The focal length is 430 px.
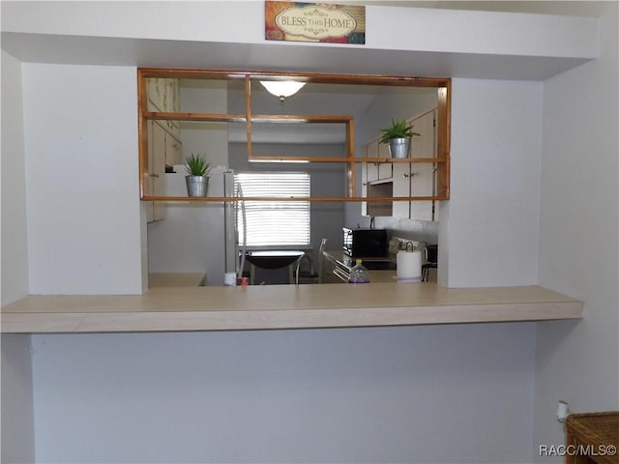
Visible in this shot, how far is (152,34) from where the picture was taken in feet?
5.26

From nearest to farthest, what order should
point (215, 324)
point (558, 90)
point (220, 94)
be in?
1. point (215, 324)
2. point (558, 90)
3. point (220, 94)

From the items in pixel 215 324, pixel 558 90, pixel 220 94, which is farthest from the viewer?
pixel 220 94

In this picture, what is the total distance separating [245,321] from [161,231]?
2.06 m

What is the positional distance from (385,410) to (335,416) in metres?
0.26

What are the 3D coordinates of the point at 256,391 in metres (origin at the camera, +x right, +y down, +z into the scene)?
(-0.26, 0.79, 2.16)

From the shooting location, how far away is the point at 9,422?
5.83ft

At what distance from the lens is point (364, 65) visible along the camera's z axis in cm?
191

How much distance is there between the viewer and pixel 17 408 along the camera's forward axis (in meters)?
1.85

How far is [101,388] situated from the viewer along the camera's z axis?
2059mm

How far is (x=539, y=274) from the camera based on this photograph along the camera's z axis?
218 cm

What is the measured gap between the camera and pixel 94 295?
1943 mm

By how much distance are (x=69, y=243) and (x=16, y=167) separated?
1.22 ft

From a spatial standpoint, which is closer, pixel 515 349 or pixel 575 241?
pixel 575 241

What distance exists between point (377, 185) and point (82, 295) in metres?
3.21

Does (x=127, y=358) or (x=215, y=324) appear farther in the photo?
(x=127, y=358)

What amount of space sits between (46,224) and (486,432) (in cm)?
237

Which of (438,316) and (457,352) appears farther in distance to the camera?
(457,352)

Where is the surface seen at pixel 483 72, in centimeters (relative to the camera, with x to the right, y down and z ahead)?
(80, -74, 200)

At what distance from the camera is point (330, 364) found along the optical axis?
2191 millimetres

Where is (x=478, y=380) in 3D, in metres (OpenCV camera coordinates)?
(0.88, 0.77, 2.26)

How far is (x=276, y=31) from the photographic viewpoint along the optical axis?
1.67 m

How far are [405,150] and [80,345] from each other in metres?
1.81
